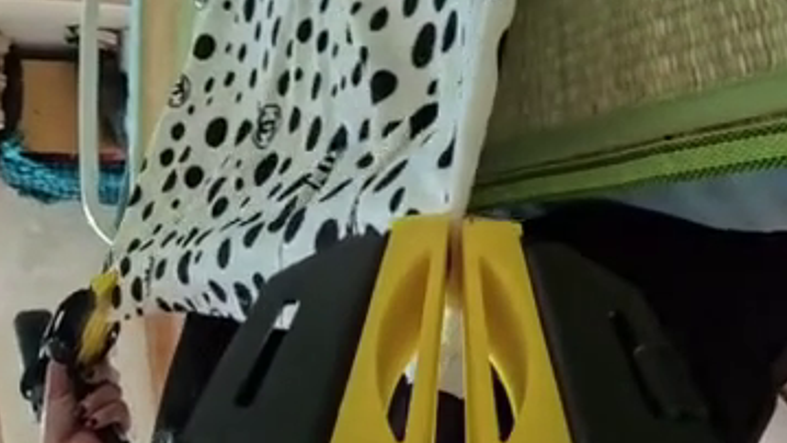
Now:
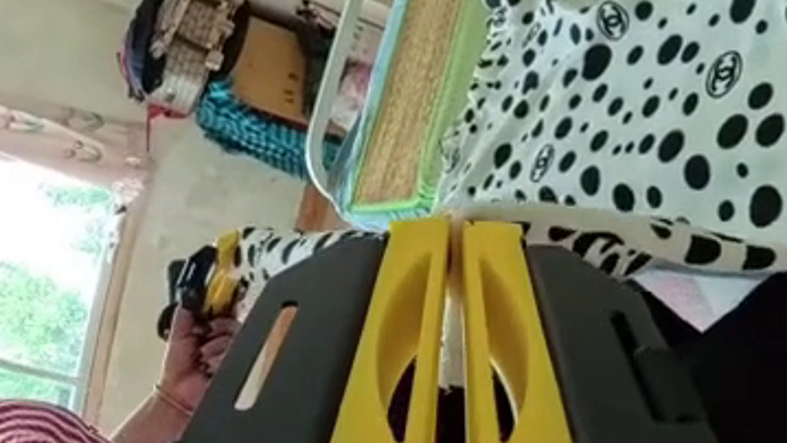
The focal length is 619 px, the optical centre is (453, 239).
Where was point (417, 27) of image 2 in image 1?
[152, 47]
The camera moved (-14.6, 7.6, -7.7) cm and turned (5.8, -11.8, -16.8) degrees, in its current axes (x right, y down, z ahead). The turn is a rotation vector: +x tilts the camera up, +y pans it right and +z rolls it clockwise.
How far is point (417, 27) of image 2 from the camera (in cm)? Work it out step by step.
Same point in image 1: (152, 47)
Lens distortion: too large to triangulate
Depth by eye ≈ 120.2 cm
